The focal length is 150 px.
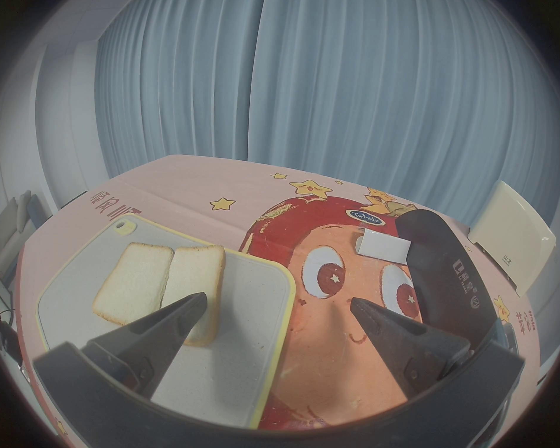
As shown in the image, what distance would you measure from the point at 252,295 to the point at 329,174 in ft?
2.704

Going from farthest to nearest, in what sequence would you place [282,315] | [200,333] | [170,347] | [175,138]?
[175,138], [282,315], [200,333], [170,347]

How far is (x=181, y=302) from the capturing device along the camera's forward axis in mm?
75

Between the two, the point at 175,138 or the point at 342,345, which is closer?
the point at 342,345

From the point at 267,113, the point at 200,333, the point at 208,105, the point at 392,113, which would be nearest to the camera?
the point at 200,333

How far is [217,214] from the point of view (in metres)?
0.191

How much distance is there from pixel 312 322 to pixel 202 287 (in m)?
0.084

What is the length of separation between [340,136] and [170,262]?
832mm

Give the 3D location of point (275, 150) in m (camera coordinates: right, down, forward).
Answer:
(-0.024, -0.424, 0.829)

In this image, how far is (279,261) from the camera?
0.139 metres

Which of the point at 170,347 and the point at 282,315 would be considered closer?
the point at 170,347

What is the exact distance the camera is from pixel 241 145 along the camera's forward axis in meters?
0.848

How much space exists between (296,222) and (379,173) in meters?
0.760

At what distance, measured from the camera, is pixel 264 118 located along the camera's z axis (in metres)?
0.731

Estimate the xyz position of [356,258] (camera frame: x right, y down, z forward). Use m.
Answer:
(0.080, 0.036, 0.149)

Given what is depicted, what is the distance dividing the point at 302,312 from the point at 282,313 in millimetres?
16

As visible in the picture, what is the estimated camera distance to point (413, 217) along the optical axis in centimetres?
13.7

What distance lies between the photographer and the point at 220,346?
0.244 feet

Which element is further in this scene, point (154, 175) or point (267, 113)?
point (267, 113)

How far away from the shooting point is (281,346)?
3.11 inches

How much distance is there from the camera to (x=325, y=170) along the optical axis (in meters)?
0.798

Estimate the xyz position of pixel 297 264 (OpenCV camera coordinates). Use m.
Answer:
(0.016, 0.038, 0.138)

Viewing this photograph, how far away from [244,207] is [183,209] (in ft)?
0.288
